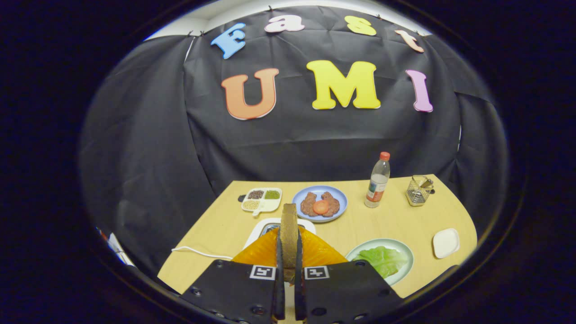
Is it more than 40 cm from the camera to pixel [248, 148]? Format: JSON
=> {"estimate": true}
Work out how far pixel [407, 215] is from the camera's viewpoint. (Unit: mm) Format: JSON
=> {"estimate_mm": 370}
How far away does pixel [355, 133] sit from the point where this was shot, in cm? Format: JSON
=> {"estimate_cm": 68.2}
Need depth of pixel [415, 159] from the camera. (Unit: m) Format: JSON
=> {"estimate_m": 0.666}
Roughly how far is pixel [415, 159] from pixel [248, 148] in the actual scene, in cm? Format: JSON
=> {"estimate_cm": 103.3}
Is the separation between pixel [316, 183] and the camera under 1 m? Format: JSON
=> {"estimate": true}
